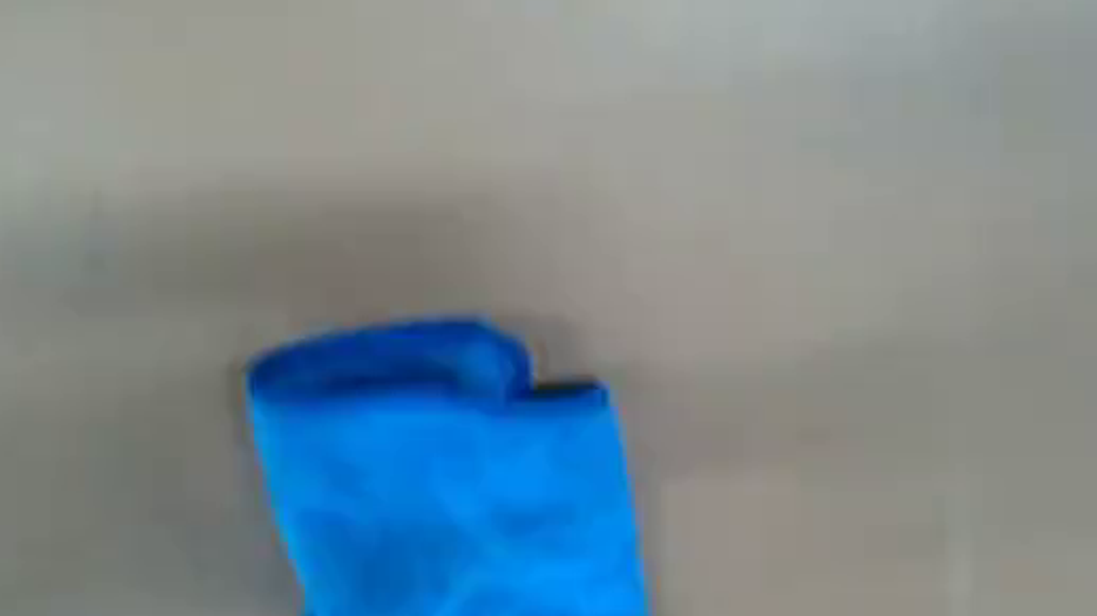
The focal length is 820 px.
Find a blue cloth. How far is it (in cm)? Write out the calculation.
Location: (452, 500)
Opposite edges: (301, 578), (635, 530)
Span in pixels = sqrt((635 - 301)^2 + (578 - 530)^2) = 337 px
Real span ≈ 10.2 cm
Depth = focal length * real span / span in pixels = 820 * 10.2 / 337 = 24.8 cm
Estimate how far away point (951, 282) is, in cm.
25.6
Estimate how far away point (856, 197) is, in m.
0.247
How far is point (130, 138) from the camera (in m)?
0.233
